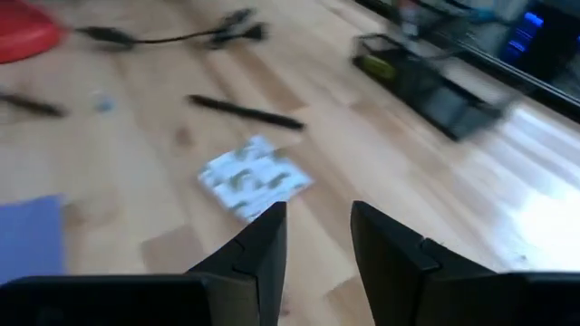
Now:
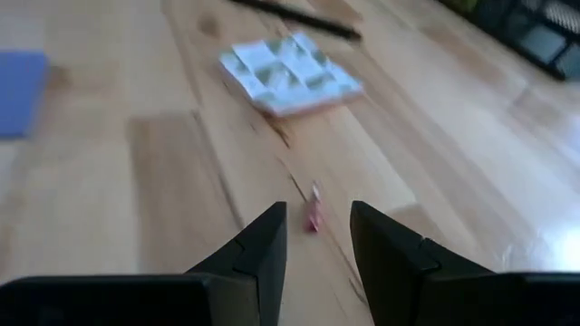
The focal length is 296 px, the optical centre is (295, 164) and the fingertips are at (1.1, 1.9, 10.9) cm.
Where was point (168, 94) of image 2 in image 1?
[163, 214]
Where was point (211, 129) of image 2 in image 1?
[202, 240]
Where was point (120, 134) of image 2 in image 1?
[136, 257]
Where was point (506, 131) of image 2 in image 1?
[414, 195]
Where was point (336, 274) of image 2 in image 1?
out of view
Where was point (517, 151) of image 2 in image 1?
[421, 210]
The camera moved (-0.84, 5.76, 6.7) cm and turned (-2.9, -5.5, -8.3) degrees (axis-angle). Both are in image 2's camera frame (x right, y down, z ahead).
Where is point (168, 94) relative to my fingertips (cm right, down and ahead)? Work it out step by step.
Same point in image 1: (163, 214)
Lens distortion: small
Without the rotation = (163, 214) rotated by (2.9, 5.5, 8.3) degrees = (192, 180)
Disparity in y = 180 - 94 = 86 px
Pixels from centre = 180 - 164 = 16 px
Depth = (focal length * move down - pixels from centre * move ahead) / disparity = (296 * 5.76 - 16 * 6.7) / 86 = (1704.96 - 107.2) / 86 = 1597.76 / 86 = 18.6 cm
Right of the camera ~ -8.1 cm
Down from the camera ~ -4.4 cm
From the fingertips = (right, down, depth) - fingertips = (-8.1, -4.4, 18.6) - (1.1, 1.9, 10.9) = (-9.2, -6.3, 7.7) cm
Between the fingers? no
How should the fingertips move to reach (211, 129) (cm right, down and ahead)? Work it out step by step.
Same point in image 1: (202, 240)
Lens distortion: small
Without the rotation = (202, 240) rotated by (2.9, 5.5, 8.3) degrees = (225, 211)
Disparity in y = 211 - 129 = 82 px
Pixels from centre = 211 - 164 = 47 px
Depth = (focal length * move down - pixels from centre * move ahead) / disparity = (296 * 5.76 - 47 * 6.7) / 82 = (1704.96 - 314.9) / 82 = 1390.06 / 82 = 17.0 cm
Right of the camera = (x - centre x) * depth / focal length = (211 - 295) * 17.0 / 296 = -4.8 cm
Down from the camera = (y - centre y) * depth / focal length = (129 - 164) * 17.0 / 296 = -2.0 cm
From the fingertips = (right, down, depth) - fingertips = (-4.8, -2.0, 17.0) - (1.1, 1.9, 10.9) = (-5.9, -3.9, 6.1) cm
Between the fingers? no
